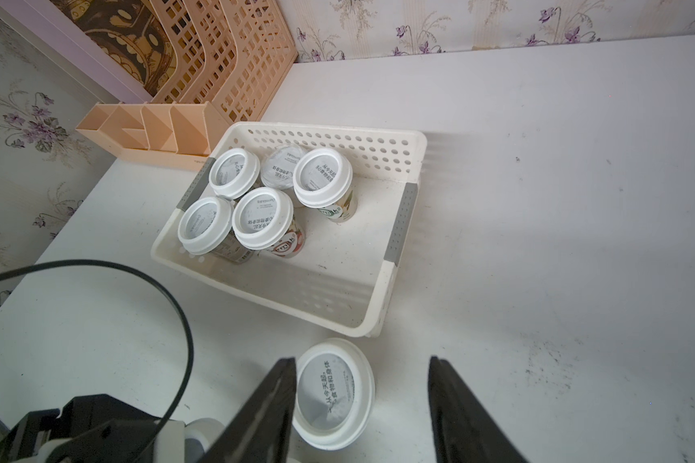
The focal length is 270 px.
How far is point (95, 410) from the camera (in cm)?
17.8
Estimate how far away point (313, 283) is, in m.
0.34
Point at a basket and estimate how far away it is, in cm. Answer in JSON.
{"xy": [331, 286], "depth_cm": 33.2}
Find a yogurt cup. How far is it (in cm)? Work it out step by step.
Position in the image: (266, 227)
Edge pixels: (263, 249), (279, 190)
Span in the image = sqrt((279 - 263)^2 + (249 - 190)^2) = 61 px
Actual span: about 6.6 cm
Depth = focal length * actual span / span in the image = 270 * 6.6 / 61 = 29.2 cm
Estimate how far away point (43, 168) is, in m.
0.55
